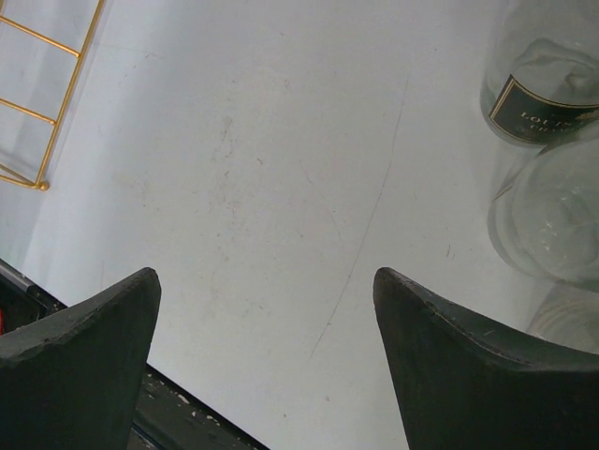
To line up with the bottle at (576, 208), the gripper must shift right.
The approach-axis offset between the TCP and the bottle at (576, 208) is 0.035 meters.
